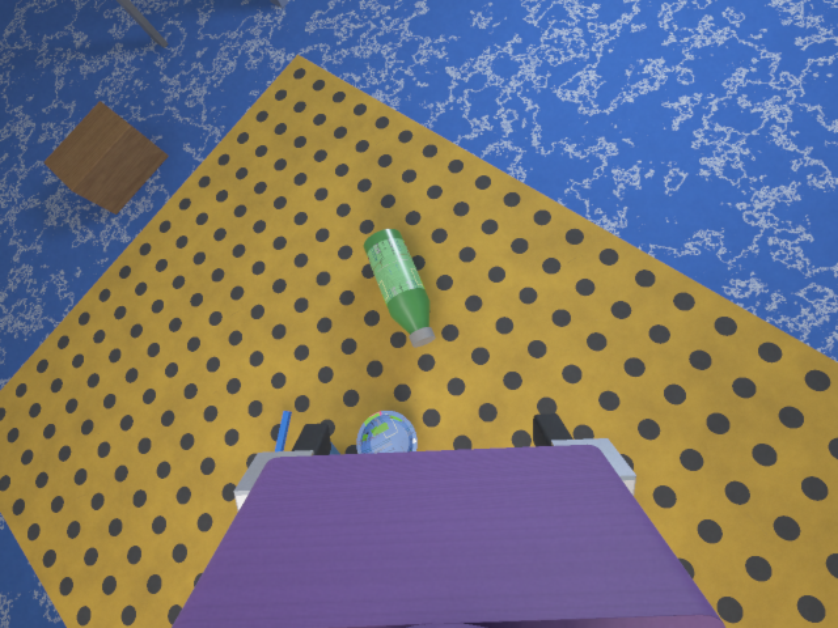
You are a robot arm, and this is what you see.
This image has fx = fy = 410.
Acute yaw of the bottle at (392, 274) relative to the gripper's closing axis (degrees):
70
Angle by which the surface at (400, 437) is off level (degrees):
1
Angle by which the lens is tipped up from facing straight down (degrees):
19
